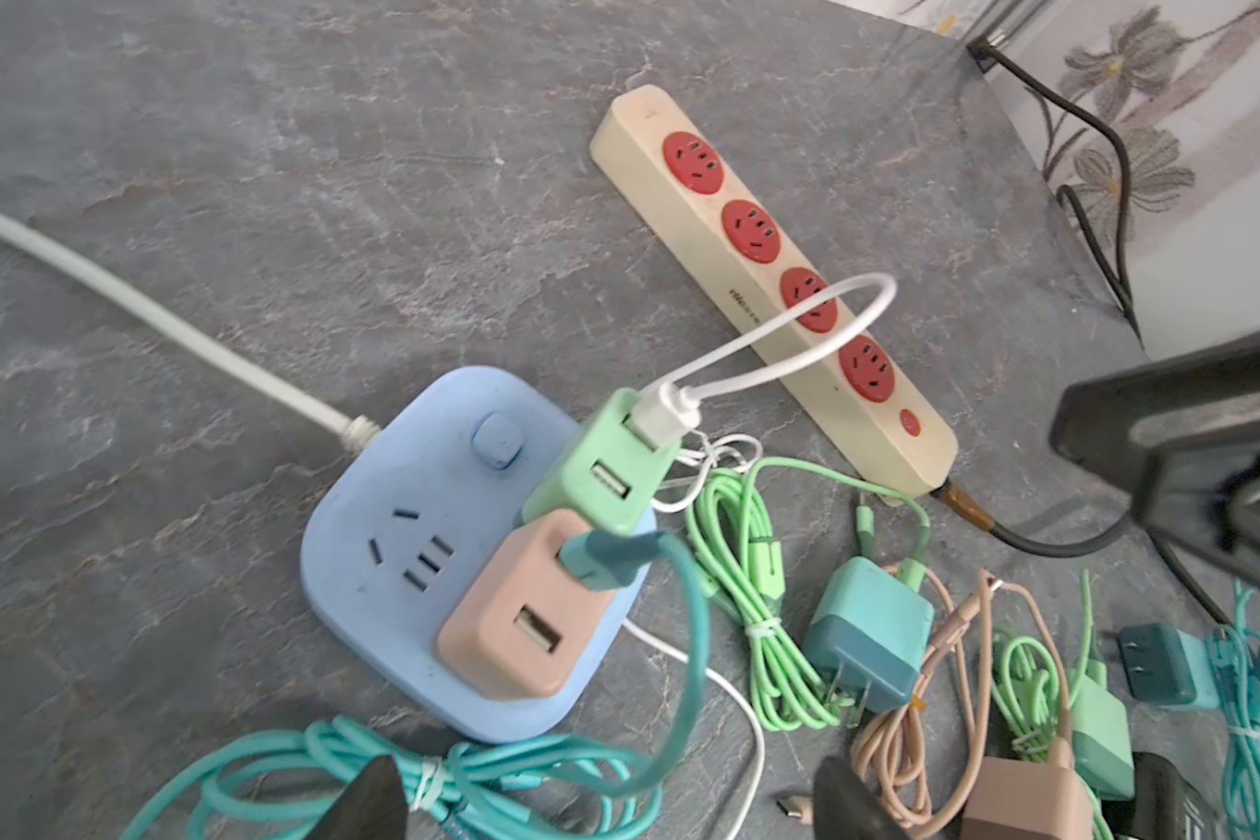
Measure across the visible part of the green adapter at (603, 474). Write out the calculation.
Actual size ≈ 2.7 cm
Edges: (568, 447), (647, 508)
Size in pixels = √((647 - 568)² + (508 - 447)²) = 100 px
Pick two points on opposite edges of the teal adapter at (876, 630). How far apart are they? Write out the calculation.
Actual size ≈ 4.6 cm
Edges: (817, 611), (925, 647)
Size in pixels = √((925 - 817)² + (647 - 611)²) = 114 px
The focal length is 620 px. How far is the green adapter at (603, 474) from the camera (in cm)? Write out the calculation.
Distance = focal length × actual size / size in pixels = 620 × 2.7 / 100 = 16.7 cm
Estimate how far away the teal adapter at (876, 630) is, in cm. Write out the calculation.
Distance = focal length × actual size / size in pixels = 620 × 4.6 / 114 = 25.0 cm
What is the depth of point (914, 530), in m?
0.334
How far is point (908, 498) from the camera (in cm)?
31.6
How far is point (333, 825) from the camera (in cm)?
7.7
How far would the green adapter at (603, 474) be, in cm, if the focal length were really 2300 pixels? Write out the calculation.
Distance = focal length × actual size / size in pixels = 2300 × 2.7 / 100 = 62.1 cm
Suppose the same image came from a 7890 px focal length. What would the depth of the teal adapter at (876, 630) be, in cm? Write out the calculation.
Distance = focal length × actual size / size in pixels = 7890 × 4.6 / 114 = 318.4 cm
